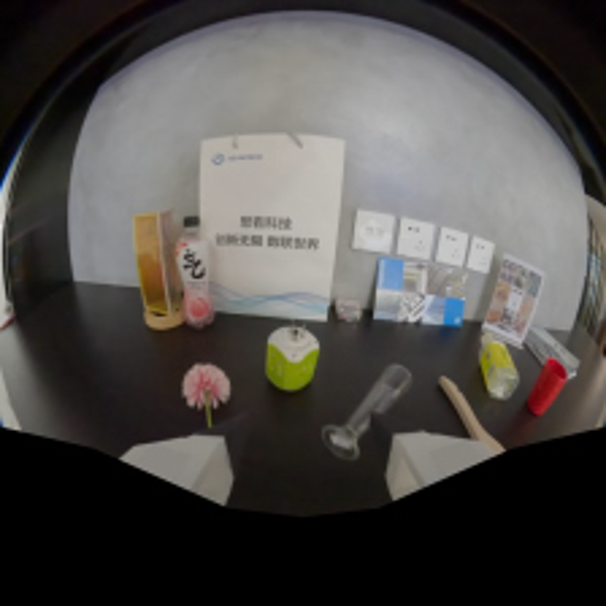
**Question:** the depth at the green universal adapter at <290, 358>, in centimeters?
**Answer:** 26.6cm

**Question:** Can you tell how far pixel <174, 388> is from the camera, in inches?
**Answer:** 10.9in

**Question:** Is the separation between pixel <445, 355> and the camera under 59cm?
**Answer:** Yes

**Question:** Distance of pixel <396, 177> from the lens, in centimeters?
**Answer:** 42.1cm

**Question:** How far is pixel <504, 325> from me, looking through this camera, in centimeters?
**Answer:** 44.7cm

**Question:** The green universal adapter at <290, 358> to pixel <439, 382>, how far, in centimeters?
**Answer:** 24.1cm

